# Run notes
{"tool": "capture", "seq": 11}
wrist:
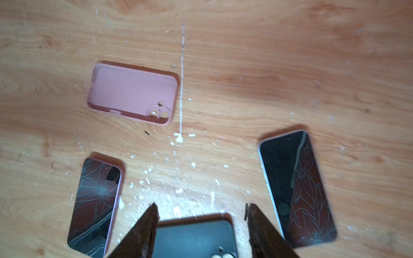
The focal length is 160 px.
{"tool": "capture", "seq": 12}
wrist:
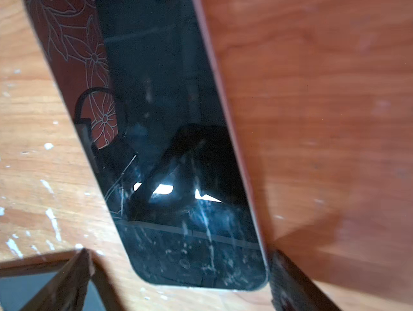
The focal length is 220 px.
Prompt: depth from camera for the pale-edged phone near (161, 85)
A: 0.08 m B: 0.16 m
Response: A

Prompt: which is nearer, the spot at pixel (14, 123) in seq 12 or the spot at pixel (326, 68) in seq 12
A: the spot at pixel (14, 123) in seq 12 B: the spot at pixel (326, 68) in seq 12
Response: B

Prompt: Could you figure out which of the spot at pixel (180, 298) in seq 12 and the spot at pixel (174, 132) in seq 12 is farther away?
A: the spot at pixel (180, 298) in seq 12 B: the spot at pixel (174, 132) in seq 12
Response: A

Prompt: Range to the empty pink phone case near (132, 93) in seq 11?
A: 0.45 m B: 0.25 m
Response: B

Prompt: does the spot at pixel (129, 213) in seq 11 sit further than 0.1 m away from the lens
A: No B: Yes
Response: B

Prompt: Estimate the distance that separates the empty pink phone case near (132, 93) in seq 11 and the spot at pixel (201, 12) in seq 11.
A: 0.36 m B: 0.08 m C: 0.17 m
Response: C

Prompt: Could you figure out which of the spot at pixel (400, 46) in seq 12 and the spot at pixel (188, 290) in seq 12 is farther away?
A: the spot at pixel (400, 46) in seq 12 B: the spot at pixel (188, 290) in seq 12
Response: B

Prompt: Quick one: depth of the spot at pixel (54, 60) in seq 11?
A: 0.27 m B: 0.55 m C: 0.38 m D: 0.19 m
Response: A

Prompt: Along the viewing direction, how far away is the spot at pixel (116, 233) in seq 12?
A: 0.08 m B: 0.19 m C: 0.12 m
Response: C

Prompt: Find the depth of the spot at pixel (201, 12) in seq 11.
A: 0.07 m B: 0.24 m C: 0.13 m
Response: B

